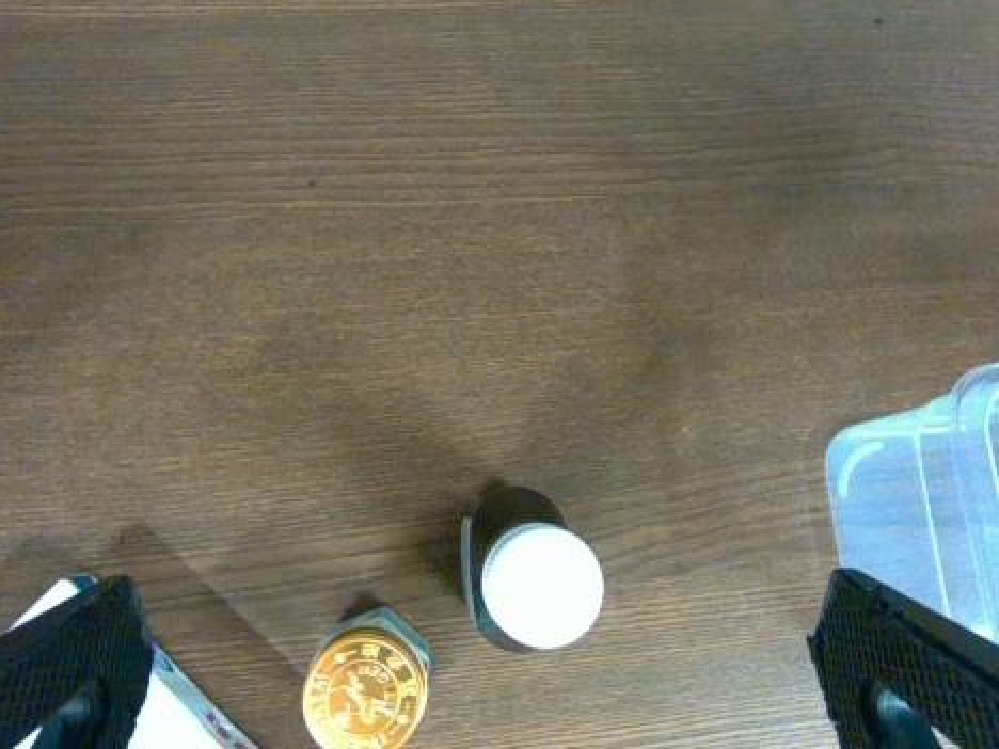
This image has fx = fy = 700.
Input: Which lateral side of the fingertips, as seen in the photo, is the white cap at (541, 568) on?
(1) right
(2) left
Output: (1) right
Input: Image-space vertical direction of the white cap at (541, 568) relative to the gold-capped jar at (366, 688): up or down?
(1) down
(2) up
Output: (2) up
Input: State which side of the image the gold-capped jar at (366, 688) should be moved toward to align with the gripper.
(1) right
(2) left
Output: (1) right
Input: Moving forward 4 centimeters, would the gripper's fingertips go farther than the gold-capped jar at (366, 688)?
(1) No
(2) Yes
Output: (1) No
